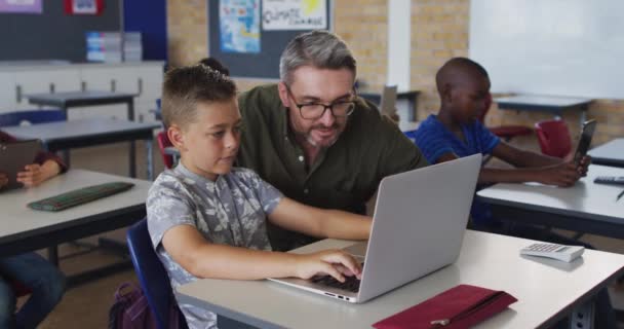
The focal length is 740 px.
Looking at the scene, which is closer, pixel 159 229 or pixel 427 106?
pixel 159 229

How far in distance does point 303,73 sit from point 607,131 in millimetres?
4133

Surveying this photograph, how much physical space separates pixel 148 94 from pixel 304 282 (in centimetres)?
673

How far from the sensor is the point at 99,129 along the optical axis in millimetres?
3936

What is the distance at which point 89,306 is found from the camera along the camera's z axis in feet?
10.6

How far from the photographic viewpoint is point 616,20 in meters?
5.15

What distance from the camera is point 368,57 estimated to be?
21.5ft

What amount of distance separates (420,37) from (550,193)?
3884 mm

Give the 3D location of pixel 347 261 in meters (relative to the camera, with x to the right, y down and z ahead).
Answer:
(0.06, 0.18, 1.36)

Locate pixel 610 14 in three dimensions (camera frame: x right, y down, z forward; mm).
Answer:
(2069, -1036, 5168)

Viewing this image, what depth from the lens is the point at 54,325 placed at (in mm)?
3008

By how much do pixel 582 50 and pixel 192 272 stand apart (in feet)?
14.9

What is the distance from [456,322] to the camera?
4.03ft

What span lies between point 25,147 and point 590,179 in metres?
1.98

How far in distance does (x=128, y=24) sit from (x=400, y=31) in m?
3.18

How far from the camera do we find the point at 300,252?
5.50ft

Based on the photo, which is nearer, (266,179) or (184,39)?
(266,179)

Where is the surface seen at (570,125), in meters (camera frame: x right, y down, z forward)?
(1.92, -0.29, 5.53)

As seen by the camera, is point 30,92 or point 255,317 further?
point 30,92

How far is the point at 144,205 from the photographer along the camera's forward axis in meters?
2.36

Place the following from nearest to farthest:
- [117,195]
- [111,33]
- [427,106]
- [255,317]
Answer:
[255,317]
[117,195]
[427,106]
[111,33]

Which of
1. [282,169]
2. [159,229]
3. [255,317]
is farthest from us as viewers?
[282,169]

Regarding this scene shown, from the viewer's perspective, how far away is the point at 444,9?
6.00 metres
